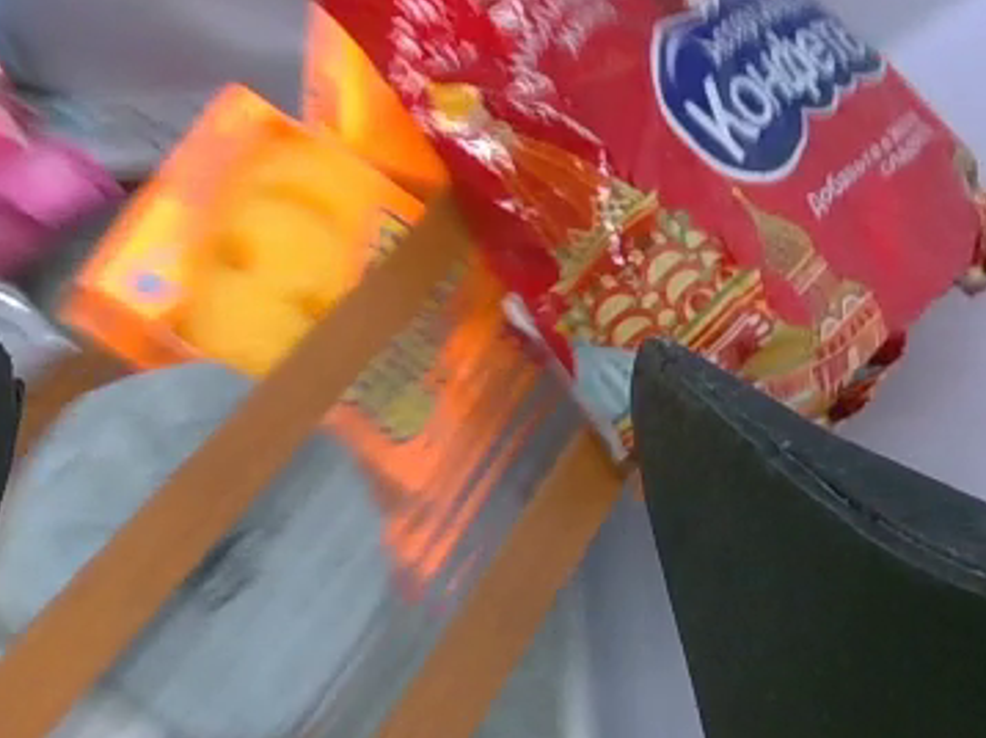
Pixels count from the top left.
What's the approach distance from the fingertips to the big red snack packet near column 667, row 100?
16.0 cm
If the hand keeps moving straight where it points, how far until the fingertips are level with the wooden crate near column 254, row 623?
2.7 cm
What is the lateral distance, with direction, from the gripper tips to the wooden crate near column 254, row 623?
Left 2.4 cm
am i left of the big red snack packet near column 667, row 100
Yes
